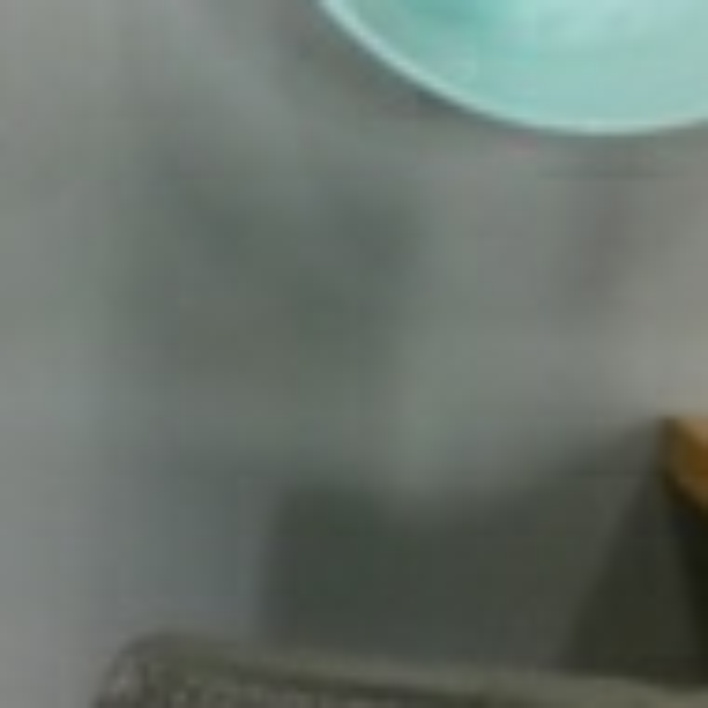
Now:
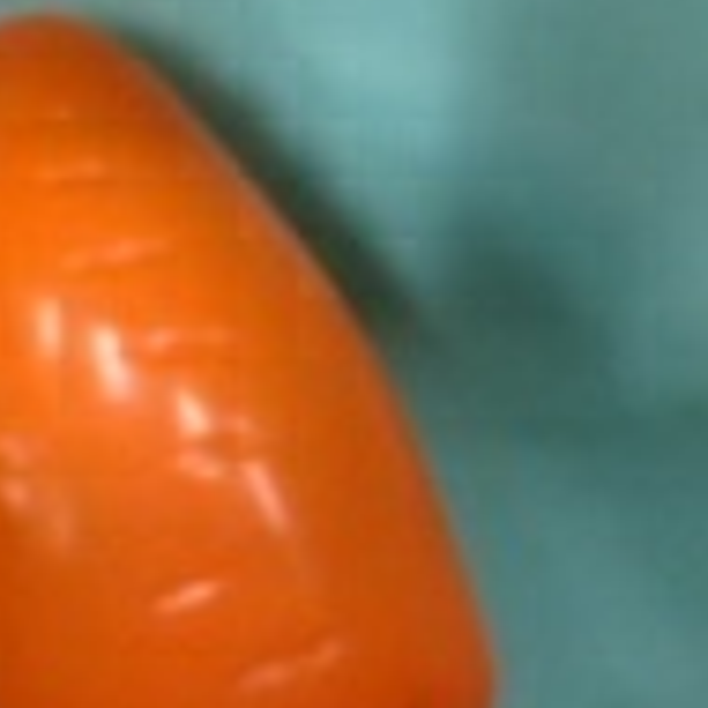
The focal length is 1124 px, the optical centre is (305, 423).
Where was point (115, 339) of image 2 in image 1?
out of view
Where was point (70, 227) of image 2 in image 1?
out of view
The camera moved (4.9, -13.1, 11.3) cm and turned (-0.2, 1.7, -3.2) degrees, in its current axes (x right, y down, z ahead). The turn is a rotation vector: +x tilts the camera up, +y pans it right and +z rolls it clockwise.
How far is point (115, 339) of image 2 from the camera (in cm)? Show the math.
In image 1: out of view, so can't triangulate
Depth ≈ 6.3 cm
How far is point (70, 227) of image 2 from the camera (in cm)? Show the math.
In image 1: out of view, so can't triangulate
Depth ≈ 6.5 cm
